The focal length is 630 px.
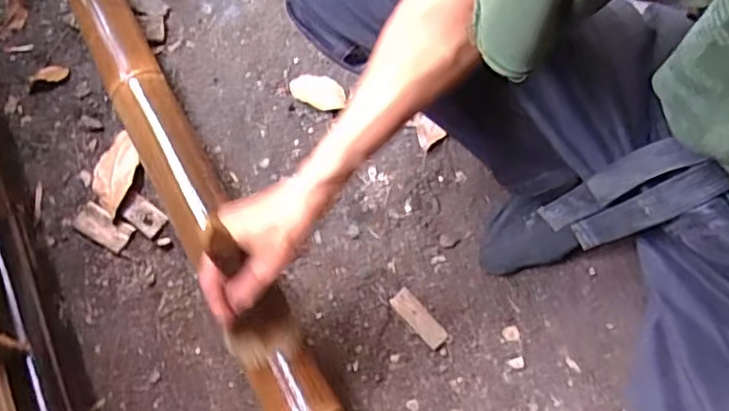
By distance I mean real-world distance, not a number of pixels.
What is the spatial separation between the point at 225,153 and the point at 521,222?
1.172ft

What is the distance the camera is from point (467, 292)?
2.344 feet

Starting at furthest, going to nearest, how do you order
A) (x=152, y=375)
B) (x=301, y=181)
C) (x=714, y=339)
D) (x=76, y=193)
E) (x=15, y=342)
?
(x=76, y=193)
(x=152, y=375)
(x=15, y=342)
(x=301, y=181)
(x=714, y=339)

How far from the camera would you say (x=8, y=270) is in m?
0.653

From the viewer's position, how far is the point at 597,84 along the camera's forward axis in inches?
20.42

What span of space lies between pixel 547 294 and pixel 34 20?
764 mm

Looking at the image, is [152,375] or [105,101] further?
[105,101]

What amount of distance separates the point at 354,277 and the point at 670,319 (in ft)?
1.119

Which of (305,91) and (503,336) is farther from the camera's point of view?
(305,91)

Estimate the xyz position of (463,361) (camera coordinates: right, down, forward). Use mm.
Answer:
(103, 163, 692)

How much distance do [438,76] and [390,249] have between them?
0.320m

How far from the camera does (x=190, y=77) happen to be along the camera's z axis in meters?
0.804

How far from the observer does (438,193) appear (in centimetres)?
76.1

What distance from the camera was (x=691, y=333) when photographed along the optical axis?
44.1cm

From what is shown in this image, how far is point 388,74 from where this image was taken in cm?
45.5

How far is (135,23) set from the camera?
0.786 m

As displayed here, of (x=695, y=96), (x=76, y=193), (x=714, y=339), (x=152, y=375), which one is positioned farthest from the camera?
(x=76, y=193)

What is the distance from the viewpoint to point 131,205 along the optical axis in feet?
2.409

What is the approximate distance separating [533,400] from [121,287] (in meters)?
0.463

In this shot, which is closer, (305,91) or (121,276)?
(121,276)

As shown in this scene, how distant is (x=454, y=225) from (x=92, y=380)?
0.434 m

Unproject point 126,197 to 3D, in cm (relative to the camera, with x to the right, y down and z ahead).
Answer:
(-28.8, -1.0, 73.6)

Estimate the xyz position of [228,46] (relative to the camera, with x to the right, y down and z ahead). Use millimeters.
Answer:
(-186, -217, 829)
